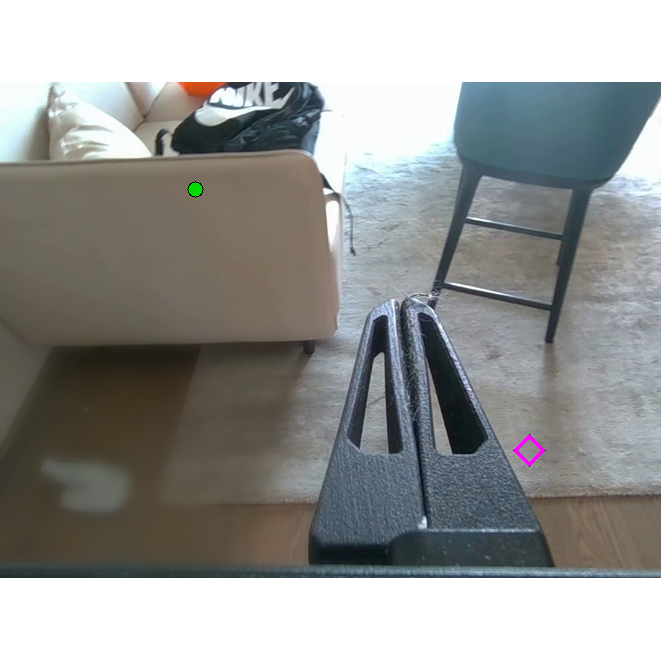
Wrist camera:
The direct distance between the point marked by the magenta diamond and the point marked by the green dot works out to 0.98 m.
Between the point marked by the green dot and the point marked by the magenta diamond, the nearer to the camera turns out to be the point marked by the green dot.
